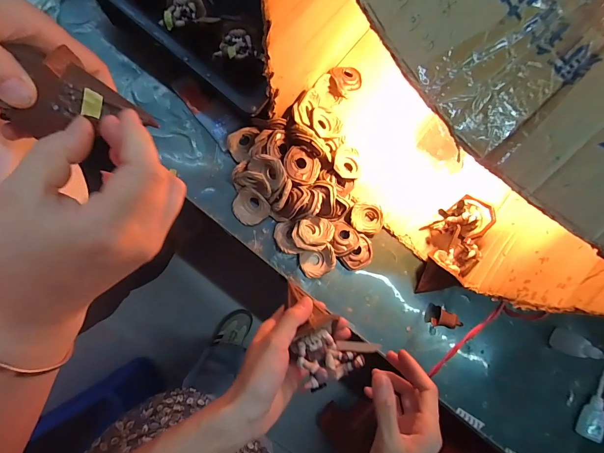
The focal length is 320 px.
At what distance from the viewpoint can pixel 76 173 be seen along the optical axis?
0.631ft

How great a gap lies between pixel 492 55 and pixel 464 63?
0.020 meters

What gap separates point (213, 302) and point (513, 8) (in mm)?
1034

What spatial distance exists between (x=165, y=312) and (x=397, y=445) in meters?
0.902

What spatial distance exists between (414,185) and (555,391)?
405 mm

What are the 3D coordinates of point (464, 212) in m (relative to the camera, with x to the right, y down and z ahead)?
(0.221, -0.019, 0.435)

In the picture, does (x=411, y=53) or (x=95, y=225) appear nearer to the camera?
(x=95, y=225)

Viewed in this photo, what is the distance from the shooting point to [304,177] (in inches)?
17.39

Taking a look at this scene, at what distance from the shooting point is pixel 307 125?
1.457ft

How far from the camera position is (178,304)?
1025 mm

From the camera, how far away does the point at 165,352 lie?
0.999 meters

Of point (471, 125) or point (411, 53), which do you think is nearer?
point (411, 53)

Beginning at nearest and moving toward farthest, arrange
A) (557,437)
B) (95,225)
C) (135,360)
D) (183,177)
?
(95,225) → (183,177) → (557,437) → (135,360)

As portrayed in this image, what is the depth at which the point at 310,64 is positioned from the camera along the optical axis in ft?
1.324

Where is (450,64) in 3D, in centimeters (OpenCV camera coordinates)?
(10.0, -11.0, 21.6)

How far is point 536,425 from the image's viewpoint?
510mm

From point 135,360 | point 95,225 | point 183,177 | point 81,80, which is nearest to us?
point 95,225

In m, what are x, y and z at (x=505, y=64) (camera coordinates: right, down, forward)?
(0.139, -0.111, 0.219)

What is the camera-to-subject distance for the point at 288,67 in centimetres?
35.0

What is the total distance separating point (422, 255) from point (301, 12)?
36.2cm

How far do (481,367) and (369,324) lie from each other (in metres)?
0.192

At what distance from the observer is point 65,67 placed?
0.658 ft
